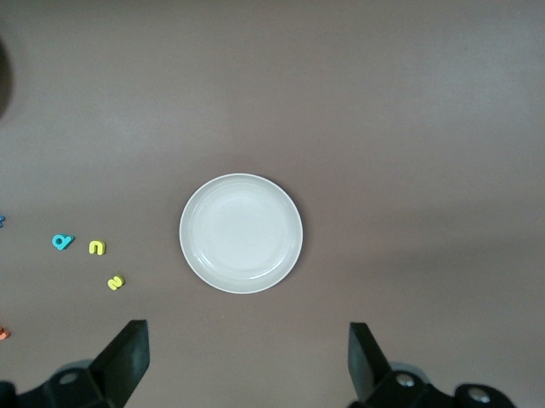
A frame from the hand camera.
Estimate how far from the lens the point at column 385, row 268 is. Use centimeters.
57.0
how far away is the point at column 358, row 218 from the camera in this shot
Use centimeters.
56.0
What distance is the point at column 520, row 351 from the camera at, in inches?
22.8
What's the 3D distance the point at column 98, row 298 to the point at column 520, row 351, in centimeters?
74.4
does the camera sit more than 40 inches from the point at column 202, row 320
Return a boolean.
False
